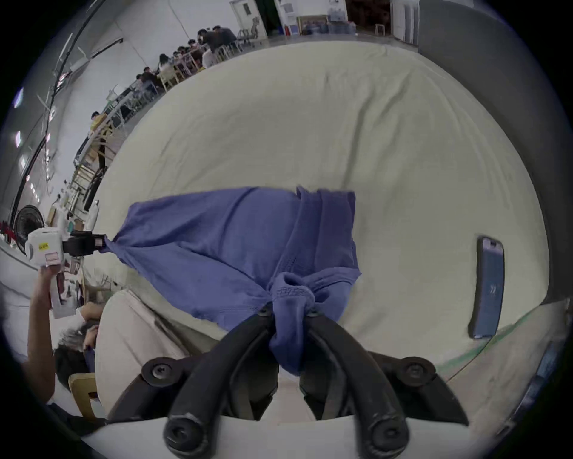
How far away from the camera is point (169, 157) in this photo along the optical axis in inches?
14.12

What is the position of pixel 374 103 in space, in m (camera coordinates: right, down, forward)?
(0.193, -0.274, 0.269)

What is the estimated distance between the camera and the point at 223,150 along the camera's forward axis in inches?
11.89

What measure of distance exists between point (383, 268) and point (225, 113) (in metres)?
0.494

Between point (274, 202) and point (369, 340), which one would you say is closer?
point (369, 340)

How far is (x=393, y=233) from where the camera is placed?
182 millimetres

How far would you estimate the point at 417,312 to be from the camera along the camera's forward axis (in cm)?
14.4

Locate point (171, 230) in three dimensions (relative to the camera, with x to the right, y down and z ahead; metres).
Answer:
(-0.144, 0.002, 0.181)

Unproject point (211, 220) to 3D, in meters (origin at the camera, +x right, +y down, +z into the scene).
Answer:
(-0.087, -0.010, 0.186)

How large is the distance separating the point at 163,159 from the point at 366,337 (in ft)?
1.901

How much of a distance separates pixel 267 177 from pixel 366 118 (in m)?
0.225

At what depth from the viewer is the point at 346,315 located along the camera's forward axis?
6.56 inches

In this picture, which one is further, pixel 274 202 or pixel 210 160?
pixel 210 160

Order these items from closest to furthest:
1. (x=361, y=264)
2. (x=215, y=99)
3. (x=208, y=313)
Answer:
1. (x=208, y=313)
2. (x=361, y=264)
3. (x=215, y=99)

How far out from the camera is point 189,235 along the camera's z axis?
0.588ft

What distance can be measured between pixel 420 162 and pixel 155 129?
889 millimetres

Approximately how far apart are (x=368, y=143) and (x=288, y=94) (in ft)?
0.850

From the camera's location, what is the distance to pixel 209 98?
1.487 ft

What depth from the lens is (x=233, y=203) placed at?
198mm

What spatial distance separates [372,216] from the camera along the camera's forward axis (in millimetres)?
195

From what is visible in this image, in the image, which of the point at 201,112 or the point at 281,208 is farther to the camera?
the point at 201,112

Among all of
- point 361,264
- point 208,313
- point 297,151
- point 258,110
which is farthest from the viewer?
point 258,110

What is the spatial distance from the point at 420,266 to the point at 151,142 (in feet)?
2.759
